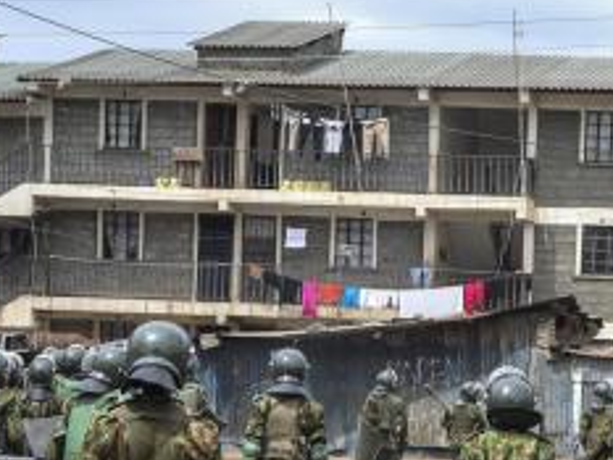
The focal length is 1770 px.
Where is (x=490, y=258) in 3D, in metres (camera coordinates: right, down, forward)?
(4.47, 0.70, 42.78)

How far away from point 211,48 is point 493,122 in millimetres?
7172

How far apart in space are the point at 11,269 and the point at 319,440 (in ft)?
101

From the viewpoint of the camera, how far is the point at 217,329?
4167 centimetres

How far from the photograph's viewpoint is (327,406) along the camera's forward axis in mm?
35123

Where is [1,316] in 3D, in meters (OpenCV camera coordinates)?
(-7.39, 2.11, 43.14)

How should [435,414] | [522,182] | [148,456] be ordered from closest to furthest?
[148,456] → [435,414] → [522,182]

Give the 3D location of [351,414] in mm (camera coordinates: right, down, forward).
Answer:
(883, 3642, 34812)

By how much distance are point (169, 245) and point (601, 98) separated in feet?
36.1

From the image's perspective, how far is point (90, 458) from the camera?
7.22 m

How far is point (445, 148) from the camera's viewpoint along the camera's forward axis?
4195cm

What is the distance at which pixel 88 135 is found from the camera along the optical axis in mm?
43460

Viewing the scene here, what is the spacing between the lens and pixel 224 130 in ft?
143

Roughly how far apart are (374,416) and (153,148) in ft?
75.4

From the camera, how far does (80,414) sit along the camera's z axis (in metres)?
12.8

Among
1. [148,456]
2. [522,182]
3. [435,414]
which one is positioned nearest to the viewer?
[148,456]

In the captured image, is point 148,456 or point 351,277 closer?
point 148,456

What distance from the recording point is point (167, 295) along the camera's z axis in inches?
1680

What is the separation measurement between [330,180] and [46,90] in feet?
23.9

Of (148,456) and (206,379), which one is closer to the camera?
(148,456)

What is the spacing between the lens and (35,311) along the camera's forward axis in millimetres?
42829

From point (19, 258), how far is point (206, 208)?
196 inches

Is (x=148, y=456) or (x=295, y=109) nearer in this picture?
(x=148, y=456)
